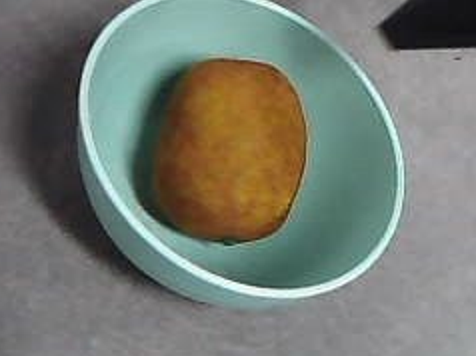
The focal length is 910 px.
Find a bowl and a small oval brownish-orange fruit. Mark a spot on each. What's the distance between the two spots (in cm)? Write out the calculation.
Bowl: pixel (335, 235), depth ~ 34.4 cm
Small oval brownish-orange fruit: pixel (229, 161), depth ~ 31.9 cm
Gap across the image ~ 4.5 cm
Depth gap = 34.4 - 31.9 = 2.5 cm
Distance = sqrt(gap across the image**2 + depth gap**2) = sqrt(4.5**2 + 2.5**2) = 5.1 cm
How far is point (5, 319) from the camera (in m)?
0.307
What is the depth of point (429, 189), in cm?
42.0
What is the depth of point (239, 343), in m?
0.346
